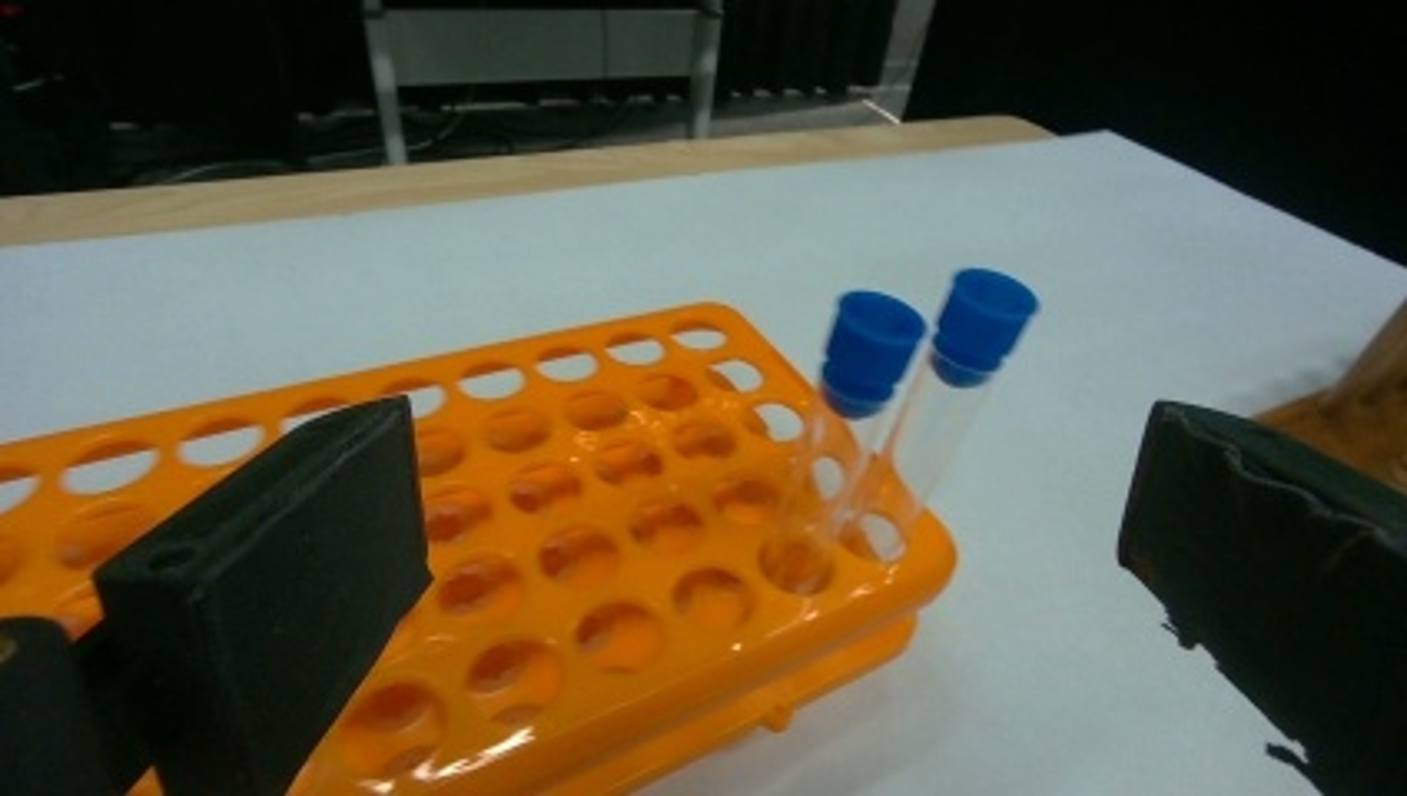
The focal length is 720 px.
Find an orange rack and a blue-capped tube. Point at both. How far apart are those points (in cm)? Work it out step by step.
Orange rack: pixel (598, 648), depth ≈ 15.2 cm
Blue-capped tube: pixel (877, 330), depth ≈ 12.4 cm
Offset across the image ≈ 8.3 cm
Depth offset = 15.2 − 12.4 = 2.8 cm
Straight-line distance = √(offset across the image² + depth offset²) = √(8.3² + 2.8²) = 8.8 cm
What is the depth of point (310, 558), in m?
0.066
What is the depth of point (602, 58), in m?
1.707
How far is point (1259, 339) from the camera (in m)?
0.374
